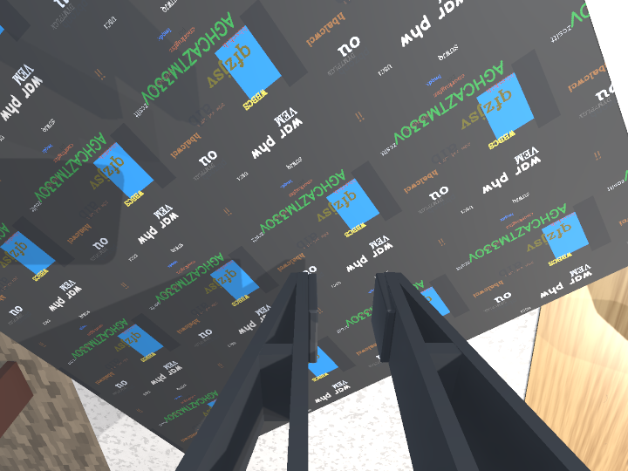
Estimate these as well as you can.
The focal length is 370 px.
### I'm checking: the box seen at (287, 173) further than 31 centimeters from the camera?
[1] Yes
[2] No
[2]

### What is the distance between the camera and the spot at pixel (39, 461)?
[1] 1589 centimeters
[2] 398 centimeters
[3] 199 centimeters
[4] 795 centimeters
[3]

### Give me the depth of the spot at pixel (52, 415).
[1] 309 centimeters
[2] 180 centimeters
[2]

